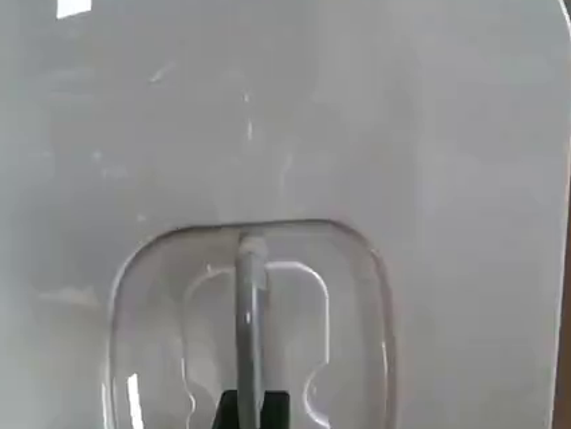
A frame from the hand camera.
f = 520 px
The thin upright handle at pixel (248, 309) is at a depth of 6 in.
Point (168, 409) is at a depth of 7 in.
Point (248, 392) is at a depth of 6 in.
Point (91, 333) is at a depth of 6 in.
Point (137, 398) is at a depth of 6 in.
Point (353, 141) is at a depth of 6 in.
